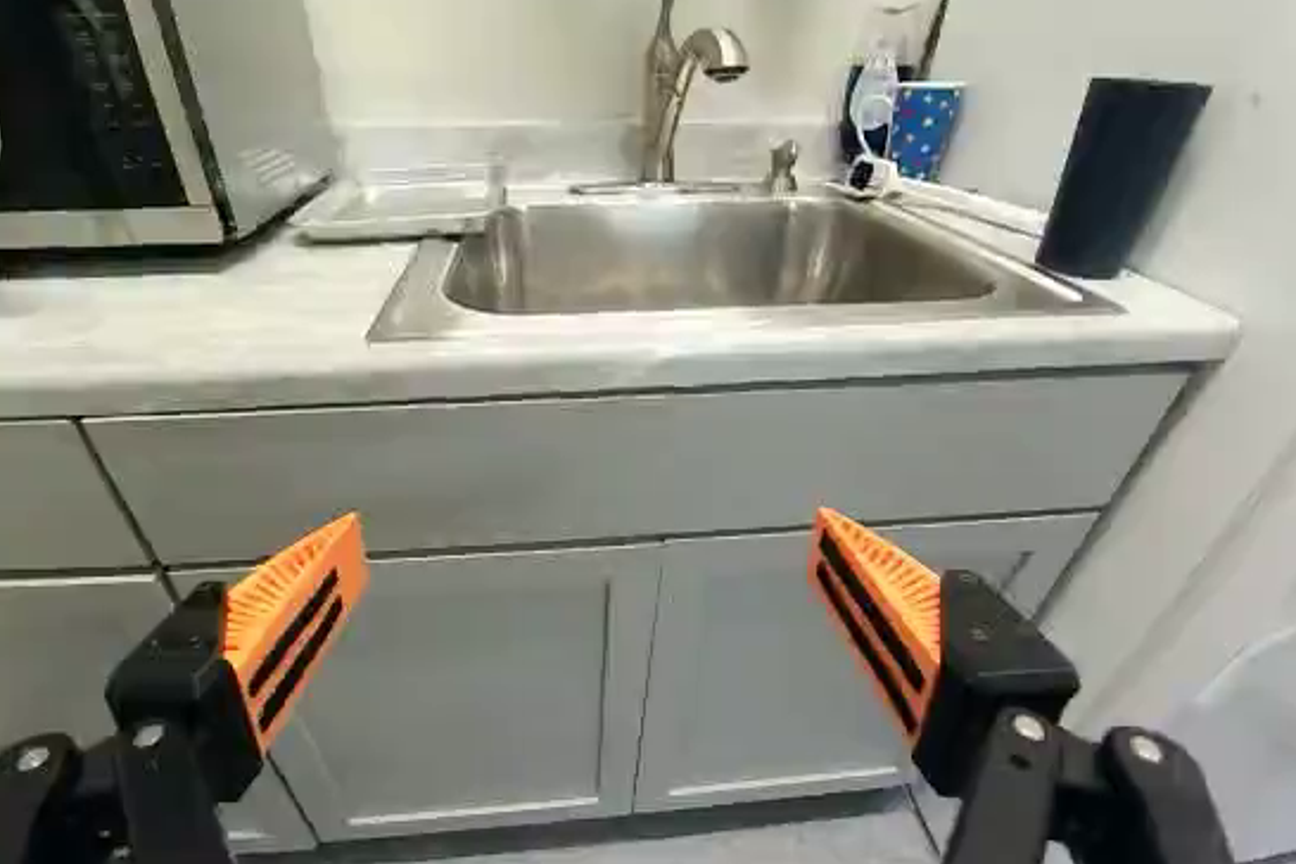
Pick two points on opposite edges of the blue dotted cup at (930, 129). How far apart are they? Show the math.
Real span ~ 8.0 cm
Edges: (894, 122), (952, 134)
Span in pixels = sqrt((952 - 894)**2 + (134 - 122)**2) = 59 px
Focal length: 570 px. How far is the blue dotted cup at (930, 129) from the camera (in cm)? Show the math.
Distance = focal length * real span / span in pixels = 570 * 8.0 / 59 = 77.3 cm
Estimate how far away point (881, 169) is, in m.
0.775
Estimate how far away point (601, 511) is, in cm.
50.1
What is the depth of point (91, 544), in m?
0.474
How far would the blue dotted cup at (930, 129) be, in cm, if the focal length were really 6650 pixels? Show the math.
Distance = focal length * real span / span in pixels = 6650 * 8.0 / 59 = 901.7 cm
